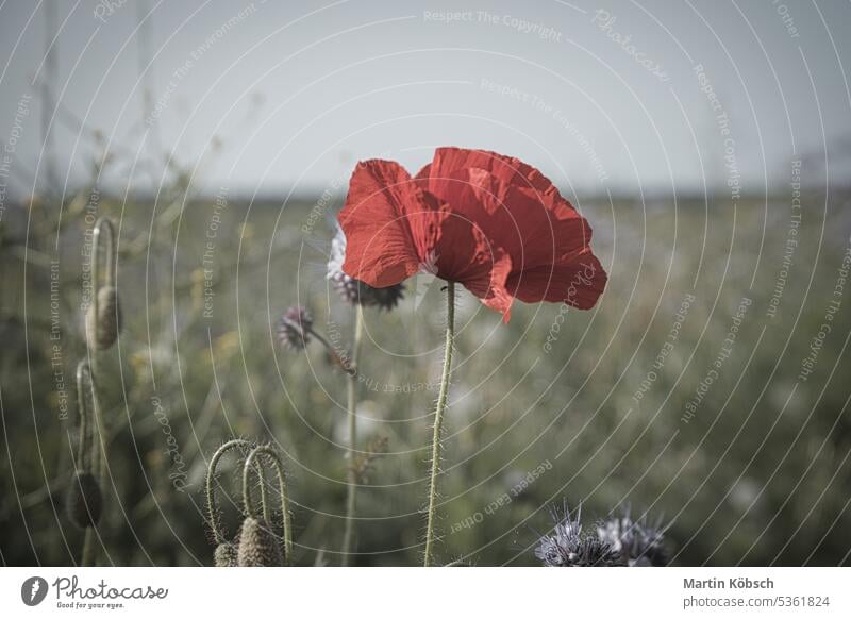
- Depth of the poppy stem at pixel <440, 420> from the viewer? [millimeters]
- Estimated at 360 mm.
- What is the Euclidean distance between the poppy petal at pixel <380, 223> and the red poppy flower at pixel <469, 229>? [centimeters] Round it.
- Roughly 3 cm in a straight line.
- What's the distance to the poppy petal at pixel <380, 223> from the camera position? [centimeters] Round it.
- It's about 36 cm away.
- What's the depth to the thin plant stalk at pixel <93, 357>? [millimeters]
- The thin plant stalk at pixel <93, 357> sits about 454 mm away.
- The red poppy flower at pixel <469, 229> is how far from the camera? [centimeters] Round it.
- It's about 35 cm away.
